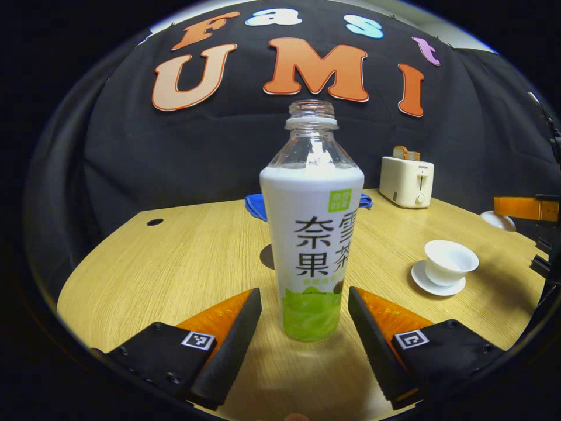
Which is farther away in this picture, the surface at <379, 306> or the surface at <249, 135>? surface at <249, 135>
distance the surface at <396, 95> and the surface at <249, 135>
Report lengths in m. Just the number. 0.549
Camera distance of the surface at <267, 252>? Report lengths in m. Just the number. 0.321
